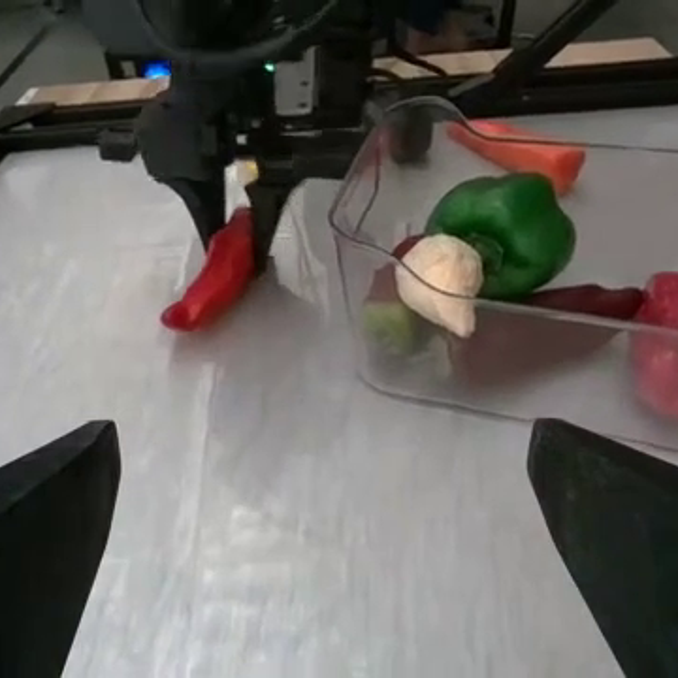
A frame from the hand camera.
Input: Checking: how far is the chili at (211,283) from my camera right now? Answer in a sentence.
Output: The camera is separated from the chili at (211,283) by 395 mm.
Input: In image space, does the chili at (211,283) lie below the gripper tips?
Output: No.
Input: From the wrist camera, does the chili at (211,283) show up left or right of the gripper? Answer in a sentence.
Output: The side of the gripper that the chili at (211,283) is on is the left.
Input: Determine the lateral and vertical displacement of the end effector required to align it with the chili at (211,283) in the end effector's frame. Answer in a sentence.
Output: To center the chili at (211,283) on the tool axis, the gripper moves 47 mm left and 42 mm down.
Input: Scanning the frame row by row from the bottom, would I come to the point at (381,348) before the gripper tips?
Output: No.
